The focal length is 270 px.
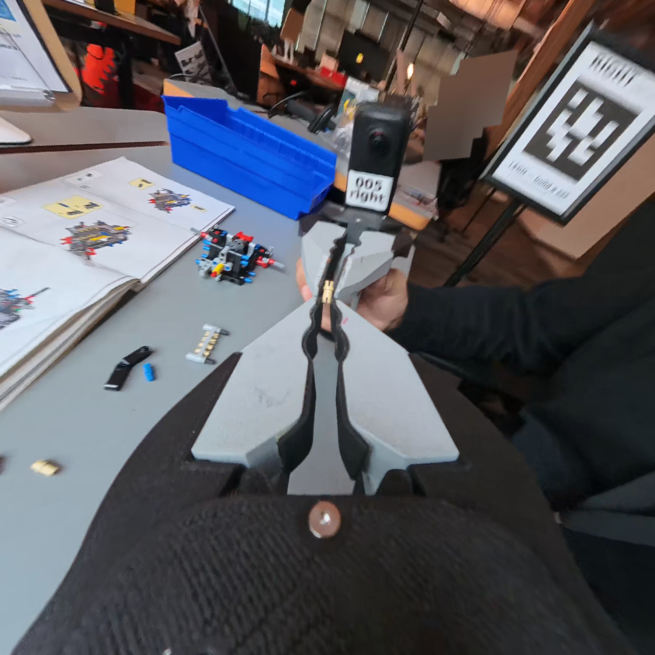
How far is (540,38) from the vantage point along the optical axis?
15.660ft

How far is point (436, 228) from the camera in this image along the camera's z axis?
3.435 meters

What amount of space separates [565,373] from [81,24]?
2.419m

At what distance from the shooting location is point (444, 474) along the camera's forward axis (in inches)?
2.39

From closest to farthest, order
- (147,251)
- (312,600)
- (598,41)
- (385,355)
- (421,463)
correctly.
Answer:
1. (312,600)
2. (421,463)
3. (385,355)
4. (147,251)
5. (598,41)

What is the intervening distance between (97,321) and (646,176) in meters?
6.582

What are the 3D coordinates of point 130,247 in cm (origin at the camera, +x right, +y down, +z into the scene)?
(-23.2, -9.4, 32.4)

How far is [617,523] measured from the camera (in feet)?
0.616

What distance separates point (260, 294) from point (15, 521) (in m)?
0.267

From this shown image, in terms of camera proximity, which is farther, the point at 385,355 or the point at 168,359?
the point at 168,359

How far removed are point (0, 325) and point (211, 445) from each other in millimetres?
264

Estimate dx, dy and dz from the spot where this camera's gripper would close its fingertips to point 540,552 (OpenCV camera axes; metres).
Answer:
(0.038, 0.055, -0.103)

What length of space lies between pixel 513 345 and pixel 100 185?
0.622m

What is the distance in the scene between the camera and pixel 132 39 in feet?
4.949

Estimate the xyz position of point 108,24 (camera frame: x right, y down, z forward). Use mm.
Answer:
(-1144, -1584, 1434)

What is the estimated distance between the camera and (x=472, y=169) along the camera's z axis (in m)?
2.797

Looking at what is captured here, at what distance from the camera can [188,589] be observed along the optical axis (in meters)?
0.042

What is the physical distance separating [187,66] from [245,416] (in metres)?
3.793

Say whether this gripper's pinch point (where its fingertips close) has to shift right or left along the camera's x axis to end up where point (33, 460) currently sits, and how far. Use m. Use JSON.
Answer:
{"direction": "left", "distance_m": 0.183}

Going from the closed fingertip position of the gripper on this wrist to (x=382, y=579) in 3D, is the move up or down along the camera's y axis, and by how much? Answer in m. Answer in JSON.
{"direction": "down", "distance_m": 0.054}

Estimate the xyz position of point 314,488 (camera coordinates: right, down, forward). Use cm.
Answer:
(-1.0, 12.8, 21.8)

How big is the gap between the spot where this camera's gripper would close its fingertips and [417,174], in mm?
1136

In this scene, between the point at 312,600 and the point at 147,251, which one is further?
the point at 147,251

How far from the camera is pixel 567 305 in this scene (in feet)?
1.118

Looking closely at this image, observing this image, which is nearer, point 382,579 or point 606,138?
point 382,579

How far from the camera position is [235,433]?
6.9cm

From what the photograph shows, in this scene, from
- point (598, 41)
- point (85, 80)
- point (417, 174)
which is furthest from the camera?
point (85, 80)
